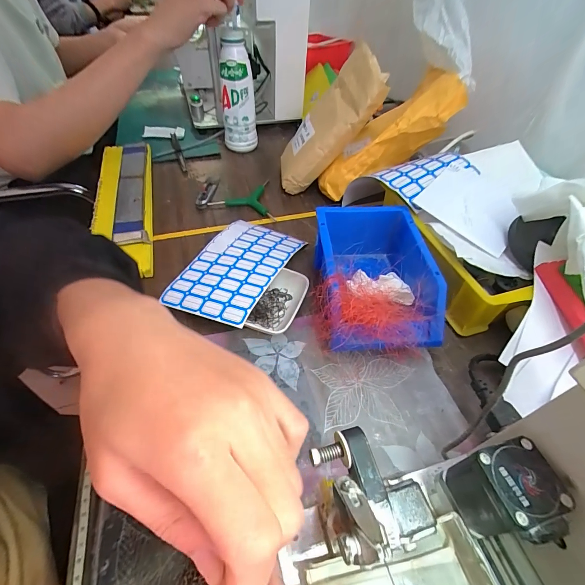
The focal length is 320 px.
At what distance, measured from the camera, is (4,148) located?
0.510 metres

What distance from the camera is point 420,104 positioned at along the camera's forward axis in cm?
46.2

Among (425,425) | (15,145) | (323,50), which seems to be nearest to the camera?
(425,425)

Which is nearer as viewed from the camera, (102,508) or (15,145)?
(102,508)

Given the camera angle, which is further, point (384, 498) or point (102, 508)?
point (102, 508)

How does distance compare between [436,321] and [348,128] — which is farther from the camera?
[348,128]

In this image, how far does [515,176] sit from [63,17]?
1569 mm

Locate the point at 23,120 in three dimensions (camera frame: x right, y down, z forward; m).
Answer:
(-0.416, -0.266, 0.499)

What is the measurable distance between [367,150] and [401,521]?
0.474m

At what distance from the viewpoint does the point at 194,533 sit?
4.84 inches

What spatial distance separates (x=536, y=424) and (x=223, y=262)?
35.4cm

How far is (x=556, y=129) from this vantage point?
1.358ft

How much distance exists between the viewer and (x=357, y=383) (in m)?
0.345

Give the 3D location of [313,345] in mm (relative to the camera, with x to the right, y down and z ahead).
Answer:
(24, 60, 368)

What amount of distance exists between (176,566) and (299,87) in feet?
3.027

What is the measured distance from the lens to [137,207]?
0.502 meters

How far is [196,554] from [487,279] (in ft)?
1.229

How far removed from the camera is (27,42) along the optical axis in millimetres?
604

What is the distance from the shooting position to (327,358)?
361mm

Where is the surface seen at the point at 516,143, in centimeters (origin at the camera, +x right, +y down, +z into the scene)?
(31.0, -20.6, 44.6)

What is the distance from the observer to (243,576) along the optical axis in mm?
105

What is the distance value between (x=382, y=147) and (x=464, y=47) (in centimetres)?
15.7

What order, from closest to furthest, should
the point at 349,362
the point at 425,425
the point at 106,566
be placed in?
the point at 106,566
the point at 425,425
the point at 349,362
